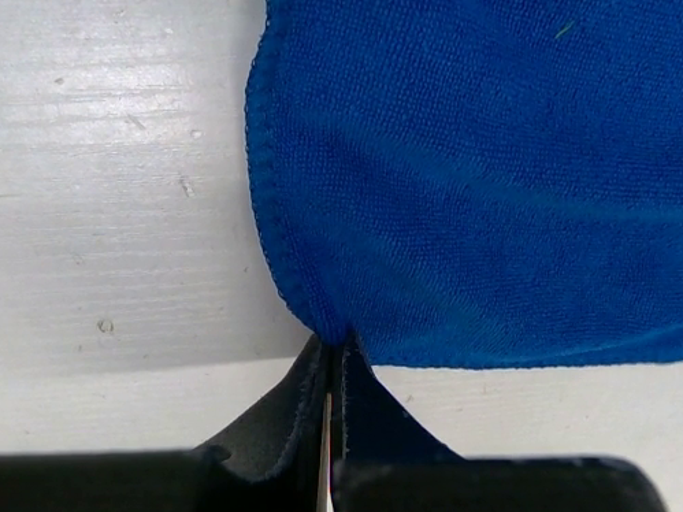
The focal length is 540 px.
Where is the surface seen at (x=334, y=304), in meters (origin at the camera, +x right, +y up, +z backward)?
(-0.002, -0.013, -0.142)

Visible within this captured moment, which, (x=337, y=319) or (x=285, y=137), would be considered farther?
(x=337, y=319)

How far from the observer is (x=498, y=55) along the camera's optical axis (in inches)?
4.28

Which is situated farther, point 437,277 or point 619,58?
point 437,277

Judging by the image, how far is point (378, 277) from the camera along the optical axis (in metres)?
0.137

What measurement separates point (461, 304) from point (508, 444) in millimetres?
76

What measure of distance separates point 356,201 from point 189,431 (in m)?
0.094

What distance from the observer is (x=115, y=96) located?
0.108 meters

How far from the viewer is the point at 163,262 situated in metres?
0.132

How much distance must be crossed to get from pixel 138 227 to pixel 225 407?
0.065 metres

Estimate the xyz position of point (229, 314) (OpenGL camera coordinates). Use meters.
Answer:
(-0.030, -0.015, -0.143)

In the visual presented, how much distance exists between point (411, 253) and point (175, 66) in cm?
6.8

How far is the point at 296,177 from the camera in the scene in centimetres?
11.9

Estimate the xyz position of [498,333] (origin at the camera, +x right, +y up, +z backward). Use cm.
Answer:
(4.5, -2.2, -15.2)

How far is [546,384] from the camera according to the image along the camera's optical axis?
0.565 feet

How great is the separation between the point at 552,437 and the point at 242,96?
159 millimetres

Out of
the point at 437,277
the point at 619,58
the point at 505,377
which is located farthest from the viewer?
the point at 505,377

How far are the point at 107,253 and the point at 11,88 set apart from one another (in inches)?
1.59

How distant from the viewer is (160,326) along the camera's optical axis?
0.143m

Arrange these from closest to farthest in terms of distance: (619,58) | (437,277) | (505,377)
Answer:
(619,58) < (437,277) < (505,377)

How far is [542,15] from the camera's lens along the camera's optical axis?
0.105 m

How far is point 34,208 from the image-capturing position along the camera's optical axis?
12.1cm

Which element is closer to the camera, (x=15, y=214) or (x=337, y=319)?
(x=15, y=214)
